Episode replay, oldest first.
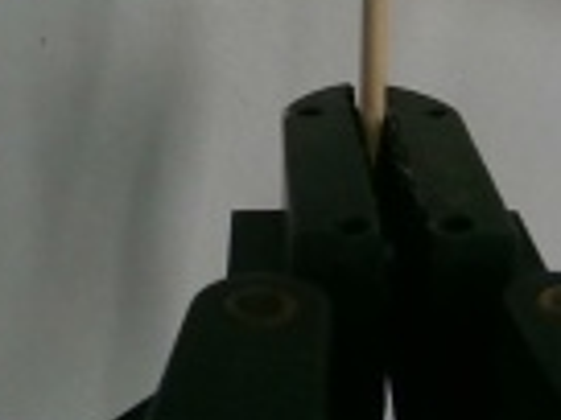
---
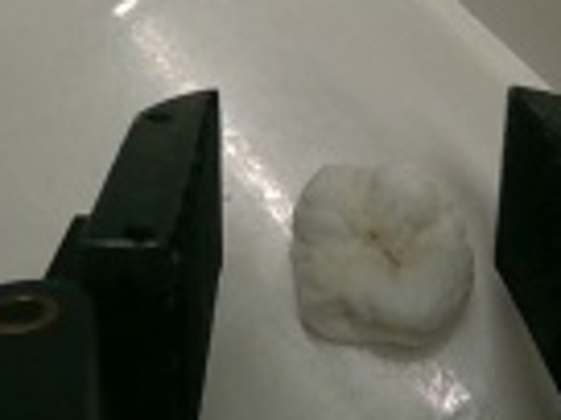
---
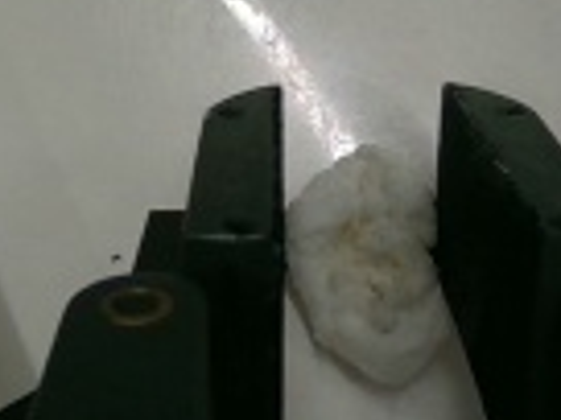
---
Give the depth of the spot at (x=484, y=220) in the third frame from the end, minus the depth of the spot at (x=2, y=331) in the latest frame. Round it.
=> -4 cm
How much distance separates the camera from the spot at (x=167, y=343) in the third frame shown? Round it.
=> About 6 cm
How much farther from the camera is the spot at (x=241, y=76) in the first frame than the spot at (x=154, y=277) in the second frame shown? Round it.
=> 6 cm
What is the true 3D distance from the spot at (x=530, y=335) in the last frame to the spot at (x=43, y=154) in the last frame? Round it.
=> About 7 cm
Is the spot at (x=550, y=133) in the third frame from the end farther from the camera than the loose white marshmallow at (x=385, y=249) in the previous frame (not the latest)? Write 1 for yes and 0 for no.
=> 1
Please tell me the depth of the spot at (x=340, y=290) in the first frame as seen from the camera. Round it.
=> About 7 cm
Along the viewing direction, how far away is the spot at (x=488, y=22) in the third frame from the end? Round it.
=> About 16 cm
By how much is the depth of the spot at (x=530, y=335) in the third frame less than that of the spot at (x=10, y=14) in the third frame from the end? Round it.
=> 4 cm
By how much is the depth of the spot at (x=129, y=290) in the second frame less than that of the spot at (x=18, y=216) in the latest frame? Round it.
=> 5 cm
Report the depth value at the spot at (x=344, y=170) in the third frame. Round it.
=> About 9 cm
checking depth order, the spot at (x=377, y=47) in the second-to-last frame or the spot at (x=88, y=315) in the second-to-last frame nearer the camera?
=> The spot at (x=88, y=315) in the second-to-last frame
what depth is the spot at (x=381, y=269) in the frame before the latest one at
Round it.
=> About 11 cm
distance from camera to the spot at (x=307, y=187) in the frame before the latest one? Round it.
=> About 12 cm
